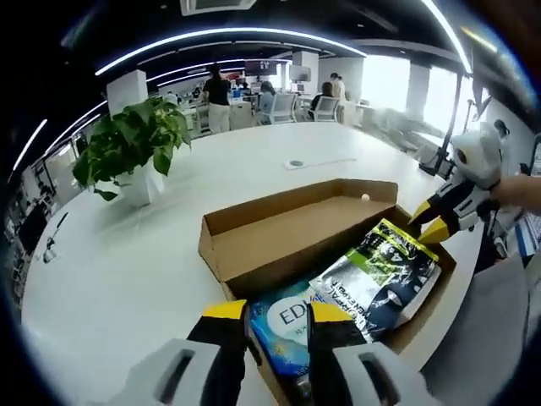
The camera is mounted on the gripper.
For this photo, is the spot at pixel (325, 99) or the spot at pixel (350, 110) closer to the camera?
the spot at pixel (325, 99)

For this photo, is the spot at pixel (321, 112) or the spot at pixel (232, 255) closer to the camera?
the spot at pixel (232, 255)

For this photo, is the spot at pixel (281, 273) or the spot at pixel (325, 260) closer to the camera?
the spot at pixel (281, 273)

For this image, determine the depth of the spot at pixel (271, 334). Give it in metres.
roughly 0.175m

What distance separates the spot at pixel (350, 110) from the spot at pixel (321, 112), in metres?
roughly 1.320m

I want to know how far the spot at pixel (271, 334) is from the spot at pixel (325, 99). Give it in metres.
roughly 3.117m

